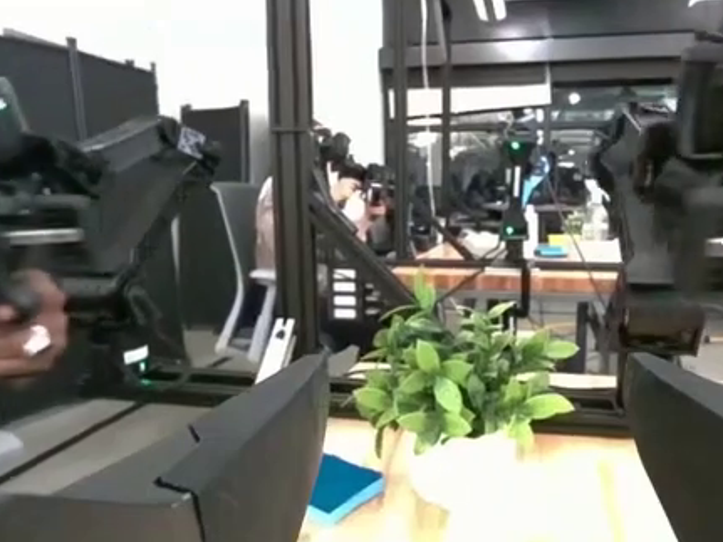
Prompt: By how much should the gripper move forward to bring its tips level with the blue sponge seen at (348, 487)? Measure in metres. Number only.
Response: 0.247

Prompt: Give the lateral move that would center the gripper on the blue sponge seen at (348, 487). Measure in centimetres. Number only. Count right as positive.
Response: -8.0

